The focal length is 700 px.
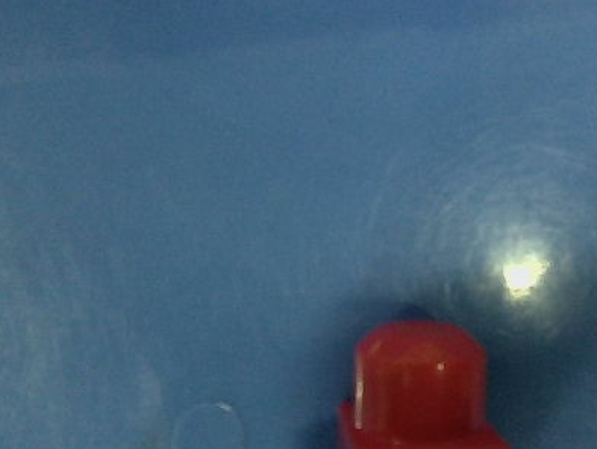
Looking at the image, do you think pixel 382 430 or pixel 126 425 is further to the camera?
pixel 126 425

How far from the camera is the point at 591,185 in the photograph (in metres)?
0.156

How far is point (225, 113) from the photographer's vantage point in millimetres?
154

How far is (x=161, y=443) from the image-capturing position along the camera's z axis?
0.160 m

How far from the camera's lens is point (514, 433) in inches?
6.35

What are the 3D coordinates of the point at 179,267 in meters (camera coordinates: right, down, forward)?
(-0.026, 0.010, 0.157)

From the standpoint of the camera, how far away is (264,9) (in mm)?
151

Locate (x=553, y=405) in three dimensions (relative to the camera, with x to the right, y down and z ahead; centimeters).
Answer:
(6.1, 4.3, 16.1)

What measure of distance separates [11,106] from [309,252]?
0.228ft

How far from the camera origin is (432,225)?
0.514 feet

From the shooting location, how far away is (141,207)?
15.6 centimetres

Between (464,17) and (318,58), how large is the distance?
0.033m

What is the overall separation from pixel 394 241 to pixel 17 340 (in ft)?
0.281

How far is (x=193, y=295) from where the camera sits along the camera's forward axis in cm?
15.7

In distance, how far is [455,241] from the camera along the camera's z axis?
15.7 cm

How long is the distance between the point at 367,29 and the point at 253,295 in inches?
2.49

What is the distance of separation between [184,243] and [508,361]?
7.9 centimetres

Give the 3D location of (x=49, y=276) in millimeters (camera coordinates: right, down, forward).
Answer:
(-54, 11, 157)

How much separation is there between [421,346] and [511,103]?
0.190 ft
